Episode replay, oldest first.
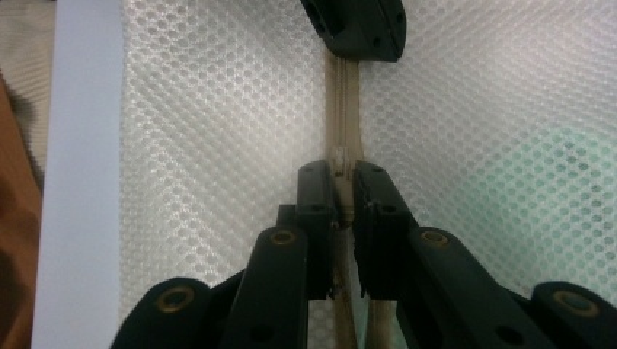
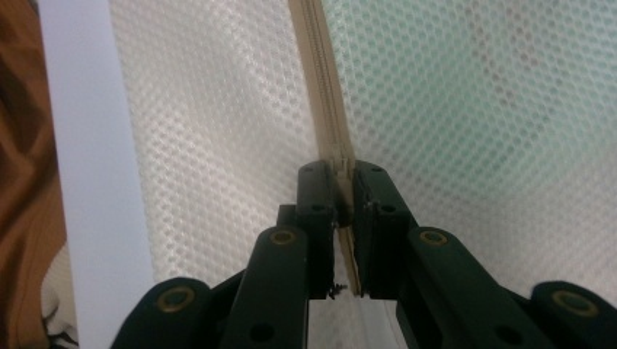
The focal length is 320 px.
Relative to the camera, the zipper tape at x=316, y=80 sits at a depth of 11 centimeters.
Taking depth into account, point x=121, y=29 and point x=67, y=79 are 3 centimeters apart.
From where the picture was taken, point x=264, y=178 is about 13 centimeters away.
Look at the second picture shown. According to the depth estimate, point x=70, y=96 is 14 centimeters from the camera.
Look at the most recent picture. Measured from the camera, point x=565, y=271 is 13 centimeters away.
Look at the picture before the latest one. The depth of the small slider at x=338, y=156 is 10 centimeters.
